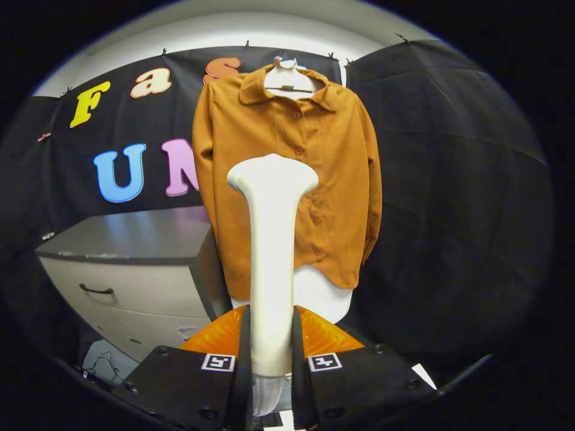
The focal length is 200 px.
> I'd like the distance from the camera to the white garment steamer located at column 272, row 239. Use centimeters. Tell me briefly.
Around 13.5 centimetres.
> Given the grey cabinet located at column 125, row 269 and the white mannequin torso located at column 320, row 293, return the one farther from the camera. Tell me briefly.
I think the white mannequin torso.
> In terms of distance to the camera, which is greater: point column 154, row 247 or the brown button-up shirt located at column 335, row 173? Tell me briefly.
The brown button-up shirt located at column 335, row 173 is more distant.
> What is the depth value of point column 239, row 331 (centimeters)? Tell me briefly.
That's 9.4 centimetres.
